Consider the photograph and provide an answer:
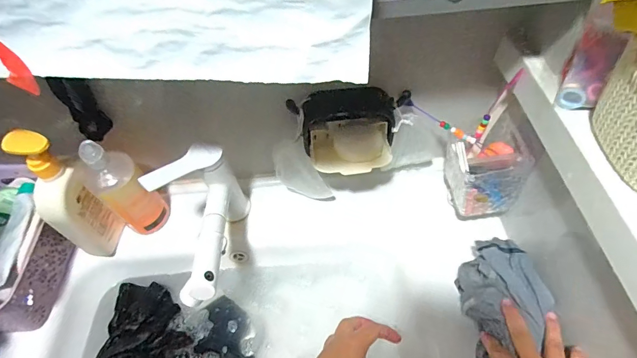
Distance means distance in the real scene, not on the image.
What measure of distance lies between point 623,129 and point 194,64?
35.5 cm

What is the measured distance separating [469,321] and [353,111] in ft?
1.04

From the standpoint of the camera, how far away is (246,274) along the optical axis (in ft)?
2.11

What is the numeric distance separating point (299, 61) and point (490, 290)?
371 mm

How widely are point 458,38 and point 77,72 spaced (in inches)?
17.27

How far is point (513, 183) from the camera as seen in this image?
513 mm

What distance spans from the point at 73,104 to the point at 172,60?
12.62 inches

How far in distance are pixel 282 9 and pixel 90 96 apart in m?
0.39

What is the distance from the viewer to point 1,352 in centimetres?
52.6

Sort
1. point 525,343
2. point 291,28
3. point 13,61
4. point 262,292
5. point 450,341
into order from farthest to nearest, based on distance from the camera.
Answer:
point 262,292 > point 450,341 > point 525,343 > point 13,61 > point 291,28

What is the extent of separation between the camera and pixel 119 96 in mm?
559

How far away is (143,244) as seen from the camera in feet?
2.21

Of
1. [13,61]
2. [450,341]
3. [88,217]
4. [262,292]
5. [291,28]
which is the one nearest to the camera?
[291,28]

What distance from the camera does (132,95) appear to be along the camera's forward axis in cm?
57.1

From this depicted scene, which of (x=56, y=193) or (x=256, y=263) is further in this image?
(x=256, y=263)

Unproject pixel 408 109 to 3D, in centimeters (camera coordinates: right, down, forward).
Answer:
(13.1, -10.2, 57.1)

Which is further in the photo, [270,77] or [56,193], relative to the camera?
[56,193]

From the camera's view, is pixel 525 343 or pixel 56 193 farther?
pixel 56 193

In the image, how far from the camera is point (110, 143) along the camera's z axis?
571mm

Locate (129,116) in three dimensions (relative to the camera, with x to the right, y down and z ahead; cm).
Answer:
(-27.8, -9.2, 57.9)

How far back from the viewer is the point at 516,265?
1.586ft

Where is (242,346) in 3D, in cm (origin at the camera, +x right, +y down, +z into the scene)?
(-11.4, 25.1, 58.9)

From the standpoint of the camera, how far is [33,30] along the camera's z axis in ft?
0.99
